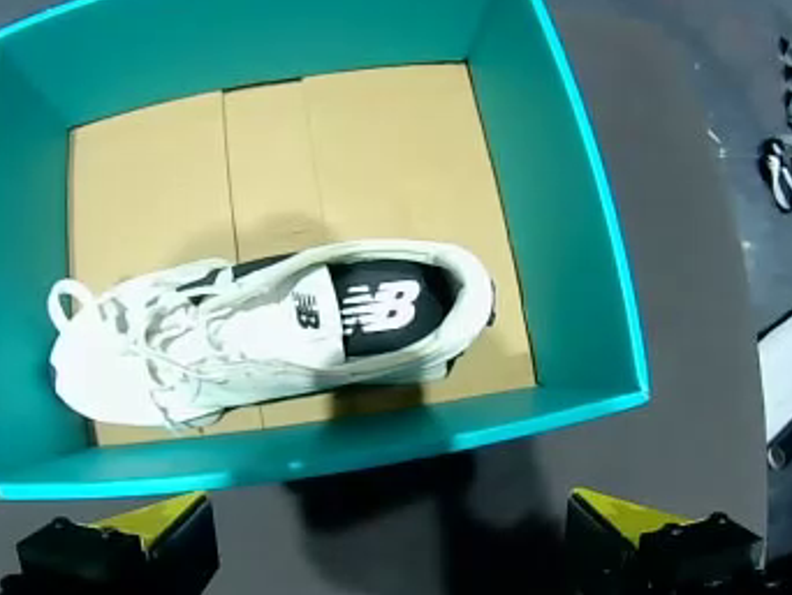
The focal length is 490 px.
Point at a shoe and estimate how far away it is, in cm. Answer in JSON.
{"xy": [262, 318], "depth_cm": 26.2}
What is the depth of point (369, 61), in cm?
36.4
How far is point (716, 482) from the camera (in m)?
0.39
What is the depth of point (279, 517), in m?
0.34
